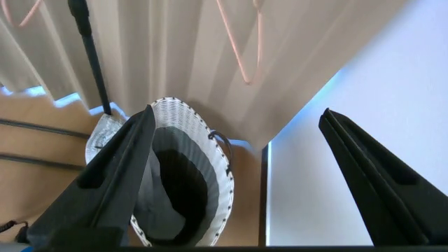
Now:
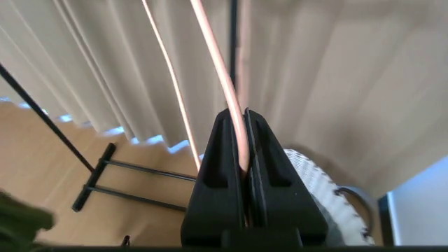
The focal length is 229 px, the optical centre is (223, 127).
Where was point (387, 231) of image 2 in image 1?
[261, 174]
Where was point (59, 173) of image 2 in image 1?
out of view
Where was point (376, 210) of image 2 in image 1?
[256, 158]
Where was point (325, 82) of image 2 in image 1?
[206, 30]
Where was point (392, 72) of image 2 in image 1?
[260, 23]
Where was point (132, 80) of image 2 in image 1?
out of view
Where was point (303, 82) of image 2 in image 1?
[185, 28]
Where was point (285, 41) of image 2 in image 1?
out of view
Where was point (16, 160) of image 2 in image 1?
out of view
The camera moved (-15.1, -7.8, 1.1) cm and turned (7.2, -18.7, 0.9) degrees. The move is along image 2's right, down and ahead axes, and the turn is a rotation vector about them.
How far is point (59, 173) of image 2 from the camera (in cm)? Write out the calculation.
Match in image 1: out of view, so can't triangulate
Depth by eye ≈ 118.5 cm
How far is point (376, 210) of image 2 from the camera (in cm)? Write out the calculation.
Match in image 1: (256, 158)
Lens distortion: small
Corrected for the turn = (256, 158) rotated by (-7.2, 18.7, -0.9) degrees = (342, 192)
Disparity in x = 342 - 376 = -34 px
Pixels from centre = 342 - 223 = 119 px
Depth = (focal length * move right - pixels from centre * move ahead) / disparity = (229 * (-15.1) - 119 * 1.1) / (-34) = (-3457.9 - 130.9) / (-34) = -3588.8 / (-34) = 105.6 cm
